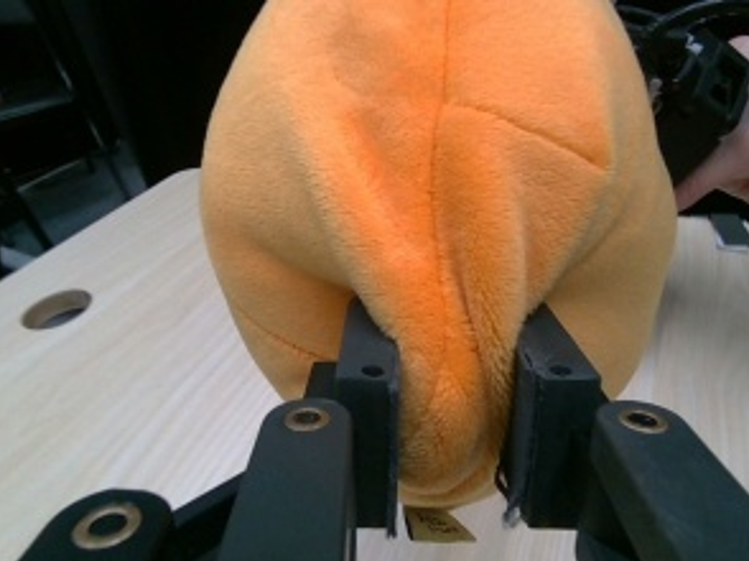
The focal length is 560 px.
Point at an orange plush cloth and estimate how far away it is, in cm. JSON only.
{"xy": [436, 179], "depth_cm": 8.2}
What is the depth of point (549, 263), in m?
0.09
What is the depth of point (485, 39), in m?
0.08
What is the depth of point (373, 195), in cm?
8.0
